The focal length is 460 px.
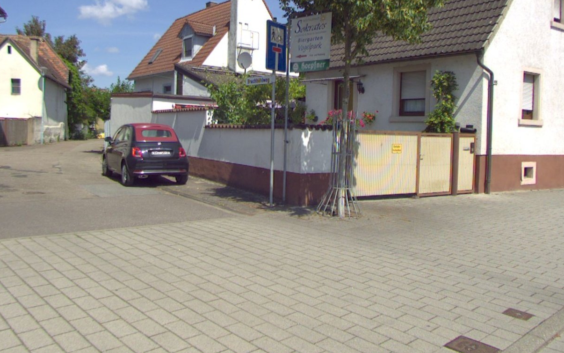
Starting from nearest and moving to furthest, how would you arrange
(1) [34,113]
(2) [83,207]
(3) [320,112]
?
(2) [83,207], (3) [320,112], (1) [34,113]

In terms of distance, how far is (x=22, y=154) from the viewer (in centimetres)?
1864

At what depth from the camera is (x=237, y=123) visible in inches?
437

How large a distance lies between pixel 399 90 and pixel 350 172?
16.2ft

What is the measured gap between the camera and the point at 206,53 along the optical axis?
2398cm

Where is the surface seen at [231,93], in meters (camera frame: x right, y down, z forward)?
(-1.39, -2.18, 12.46)

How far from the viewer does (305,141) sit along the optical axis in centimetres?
906

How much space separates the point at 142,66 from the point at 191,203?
77.3ft

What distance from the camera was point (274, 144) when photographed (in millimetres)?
9811

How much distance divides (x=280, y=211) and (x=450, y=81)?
266 inches

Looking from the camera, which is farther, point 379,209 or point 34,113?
point 34,113

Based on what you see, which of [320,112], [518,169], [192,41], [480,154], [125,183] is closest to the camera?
[125,183]

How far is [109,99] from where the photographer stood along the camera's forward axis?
20.8 meters

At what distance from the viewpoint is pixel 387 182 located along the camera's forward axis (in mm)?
10577

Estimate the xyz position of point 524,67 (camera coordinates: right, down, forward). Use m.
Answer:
(6.56, -2.86, 12.98)

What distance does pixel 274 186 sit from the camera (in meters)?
9.85

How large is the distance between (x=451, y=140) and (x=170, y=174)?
23.0ft

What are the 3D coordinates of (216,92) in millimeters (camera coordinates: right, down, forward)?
(-1706, -2085, 11799)

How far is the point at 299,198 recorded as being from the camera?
9.17m

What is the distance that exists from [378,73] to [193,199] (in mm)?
7563

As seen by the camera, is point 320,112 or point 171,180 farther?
point 320,112

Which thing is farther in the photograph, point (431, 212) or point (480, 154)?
point (480, 154)

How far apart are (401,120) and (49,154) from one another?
1469 centimetres
